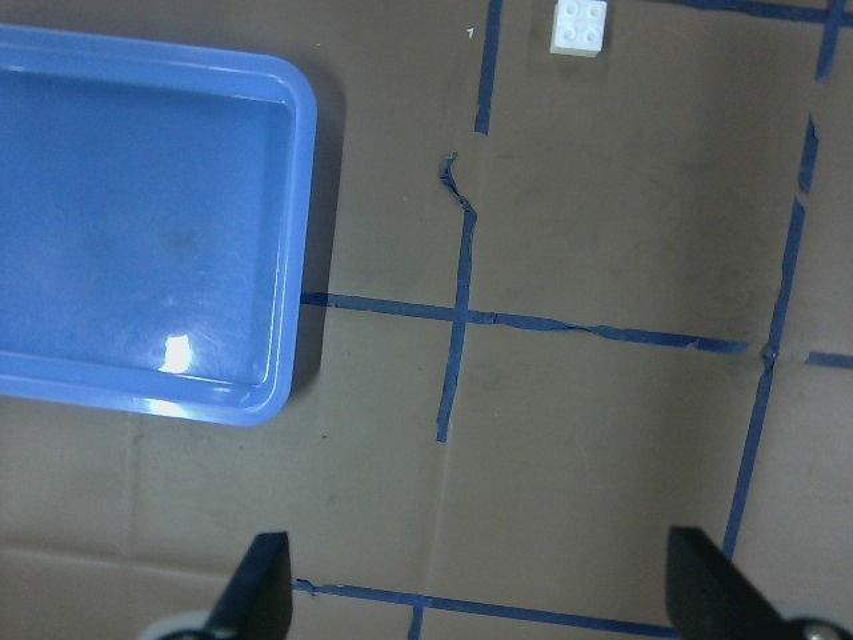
Quick one: left or right to back the gripper off from the block near (x=579, y=39)?
A: left B: right
Answer: A
For the blue tray near (x=155, y=159) to end up at the block near (x=579, y=39), does it shift right or left?
A: left B: right
Answer: B
Tell me whether the blue tray near (x=155, y=159) needs to go down or up in the image to reach the block near (x=579, y=39).
A: up B: down
Answer: A
Is advancing the gripper 18 cm enough to take its fingertips past the block near (x=579, y=39)?
A: Yes B: No
Answer: B
